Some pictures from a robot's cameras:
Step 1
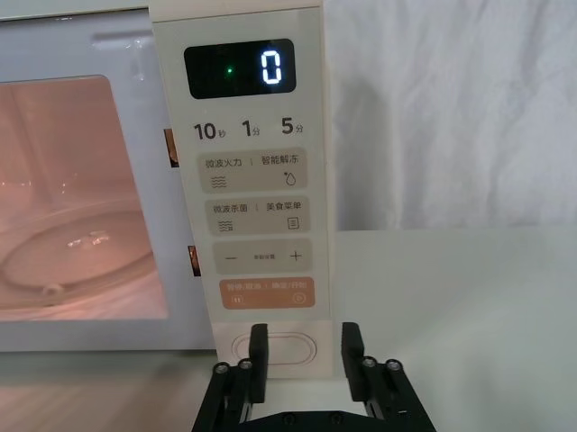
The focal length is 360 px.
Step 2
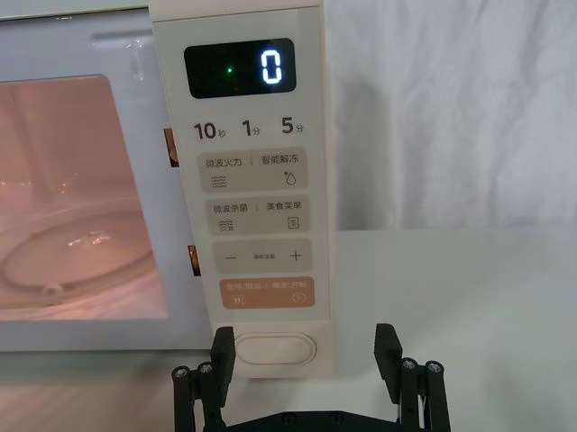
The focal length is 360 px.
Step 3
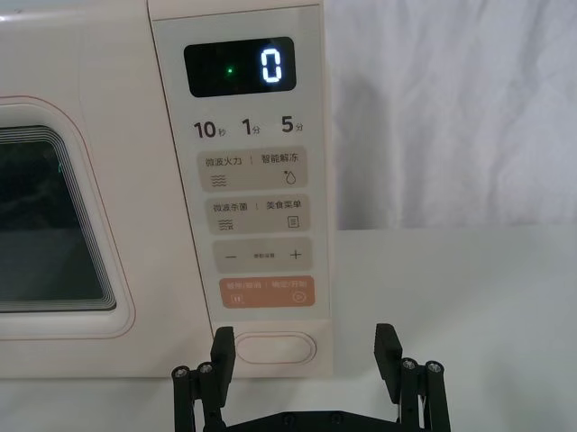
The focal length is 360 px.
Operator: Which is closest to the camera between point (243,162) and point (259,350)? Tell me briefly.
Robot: Depth-wise, of point (243,162) and point (259,350), the nearer is point (243,162).
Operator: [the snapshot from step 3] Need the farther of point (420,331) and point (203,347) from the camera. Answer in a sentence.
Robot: Comparing point (420,331) with point (203,347), the object at greater depth is point (420,331).
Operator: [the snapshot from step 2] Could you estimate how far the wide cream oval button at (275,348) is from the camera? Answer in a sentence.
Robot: The camera's distance to the wide cream oval button at (275,348) comes out to 24.0 cm.
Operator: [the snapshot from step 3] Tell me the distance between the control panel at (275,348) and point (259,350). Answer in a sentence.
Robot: The segment joining the control panel at (275,348) and point (259,350) has a length of 1.1 cm.
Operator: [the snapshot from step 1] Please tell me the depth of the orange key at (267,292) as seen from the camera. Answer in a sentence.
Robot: The camera is separated from the orange key at (267,292) by 22.1 cm.
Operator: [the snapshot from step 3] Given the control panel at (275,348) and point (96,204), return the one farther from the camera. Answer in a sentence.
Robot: Of the two, the control panel at (275,348) and point (96,204), the farther is the control panel at (275,348).
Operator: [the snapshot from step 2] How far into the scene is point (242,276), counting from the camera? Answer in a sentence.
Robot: From where the picture was taken, point (242,276) is about 21.8 cm away.
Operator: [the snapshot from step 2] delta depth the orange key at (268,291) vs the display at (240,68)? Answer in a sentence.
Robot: Compared with the display at (240,68), the orange key at (268,291) is farther from the lens by 5.3 cm.
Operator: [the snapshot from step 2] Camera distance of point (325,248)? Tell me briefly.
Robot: The camera sees point (325,248) at a depth of 20.8 cm.
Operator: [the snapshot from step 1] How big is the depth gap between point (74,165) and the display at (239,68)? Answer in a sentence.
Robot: Compared with the display at (239,68), point (74,165) is farther from the lens by 33.2 cm.
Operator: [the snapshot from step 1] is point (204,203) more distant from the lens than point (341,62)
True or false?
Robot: False
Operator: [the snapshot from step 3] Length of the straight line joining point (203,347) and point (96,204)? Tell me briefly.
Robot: Going straight from point (203,347) to point (96,204) covers 11.7 cm.
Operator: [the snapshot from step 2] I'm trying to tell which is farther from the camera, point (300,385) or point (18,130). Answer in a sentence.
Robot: Depth comparison of point (300,385) and point (18,130): the farther is point (18,130).
